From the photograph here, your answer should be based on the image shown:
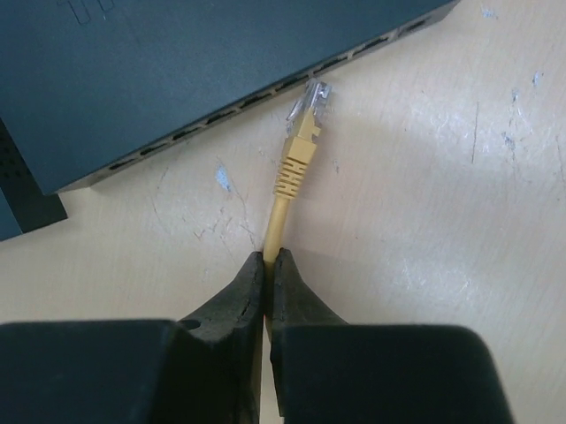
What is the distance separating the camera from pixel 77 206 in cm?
15.8

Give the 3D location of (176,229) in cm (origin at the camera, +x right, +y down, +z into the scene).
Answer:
(-4.8, 0.6, 15.5)

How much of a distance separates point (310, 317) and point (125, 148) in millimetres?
89

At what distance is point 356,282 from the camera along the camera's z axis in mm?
150

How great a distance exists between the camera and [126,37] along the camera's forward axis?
4.52 inches

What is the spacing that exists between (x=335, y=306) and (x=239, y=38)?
0.367 feet

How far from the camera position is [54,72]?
0.396 feet

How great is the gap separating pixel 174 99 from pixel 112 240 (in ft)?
0.257

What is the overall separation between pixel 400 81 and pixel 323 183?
1.89 inches

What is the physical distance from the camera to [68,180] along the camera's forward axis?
0.129m

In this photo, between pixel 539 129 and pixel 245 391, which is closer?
pixel 245 391

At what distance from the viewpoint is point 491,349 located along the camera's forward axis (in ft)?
0.489

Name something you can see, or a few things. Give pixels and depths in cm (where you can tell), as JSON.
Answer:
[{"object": "yellow cable", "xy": [279, 216]}, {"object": "dark switch", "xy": [222, 62], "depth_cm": 11.3}, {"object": "clear-tipped plug", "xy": [301, 132]}]

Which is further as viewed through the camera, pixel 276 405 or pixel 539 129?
pixel 539 129

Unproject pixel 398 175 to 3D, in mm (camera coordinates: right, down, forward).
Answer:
(45, -16, 138)

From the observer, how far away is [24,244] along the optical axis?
0.544 ft

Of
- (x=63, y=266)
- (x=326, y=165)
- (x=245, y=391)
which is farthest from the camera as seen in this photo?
(x=63, y=266)

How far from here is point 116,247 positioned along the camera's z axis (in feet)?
0.526
